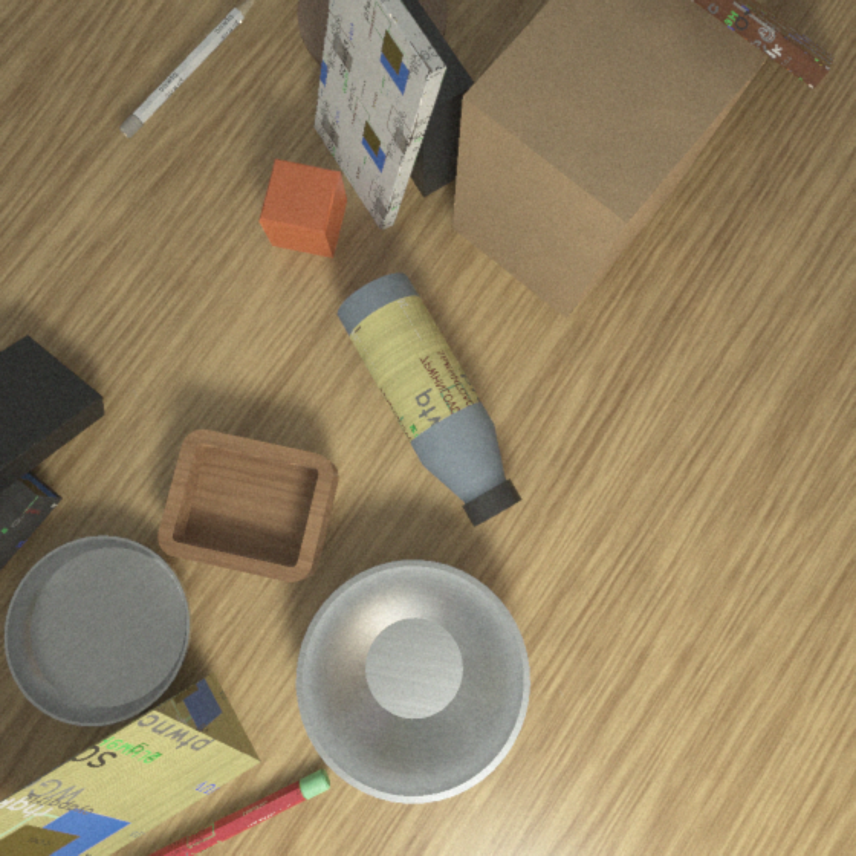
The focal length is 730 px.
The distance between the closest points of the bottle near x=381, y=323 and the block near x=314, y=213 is 3.9 cm.
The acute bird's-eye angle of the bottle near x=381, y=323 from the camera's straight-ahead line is 30 degrees.
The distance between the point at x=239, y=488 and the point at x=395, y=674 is 13.4 cm.
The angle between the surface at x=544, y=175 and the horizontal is 90 degrees.
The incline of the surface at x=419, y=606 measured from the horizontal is 35 degrees.
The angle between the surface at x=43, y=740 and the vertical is 90 degrees.
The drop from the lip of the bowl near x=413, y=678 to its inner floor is 3.1 cm.
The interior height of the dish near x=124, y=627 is 1.4 cm.
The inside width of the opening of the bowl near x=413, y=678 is 11.2 cm.
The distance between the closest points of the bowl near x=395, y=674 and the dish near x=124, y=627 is 6.3 cm.
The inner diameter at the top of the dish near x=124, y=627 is 9.5 cm.
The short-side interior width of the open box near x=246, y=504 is 5.4 cm.
